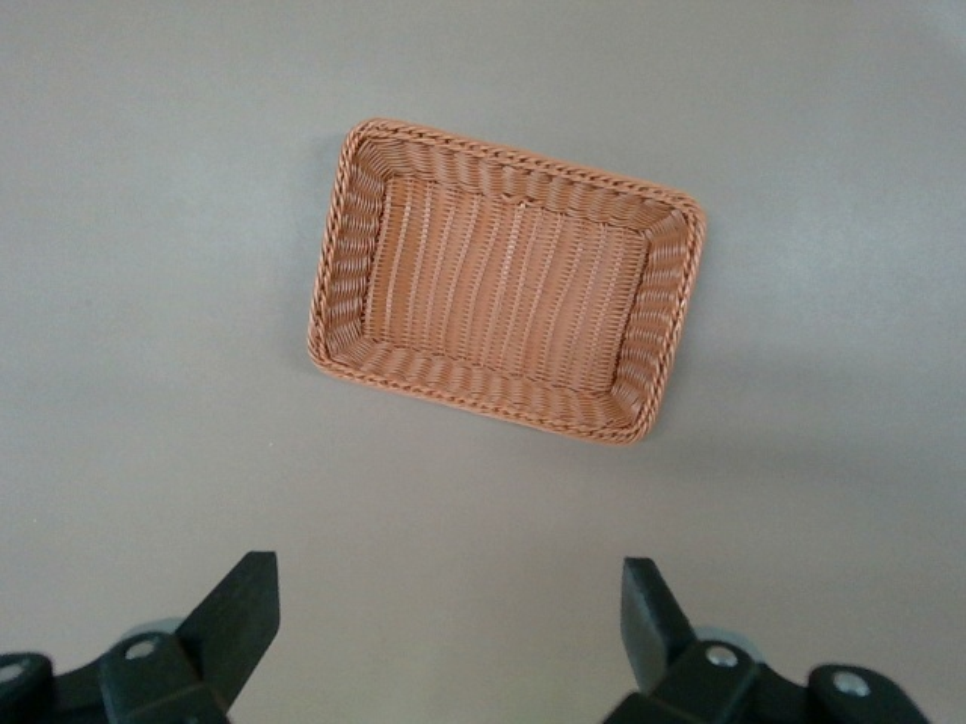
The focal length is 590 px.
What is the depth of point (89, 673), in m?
0.105
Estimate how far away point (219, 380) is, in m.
0.632
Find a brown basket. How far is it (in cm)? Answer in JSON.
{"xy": [504, 282], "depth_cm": 60.6}
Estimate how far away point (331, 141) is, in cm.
59.1
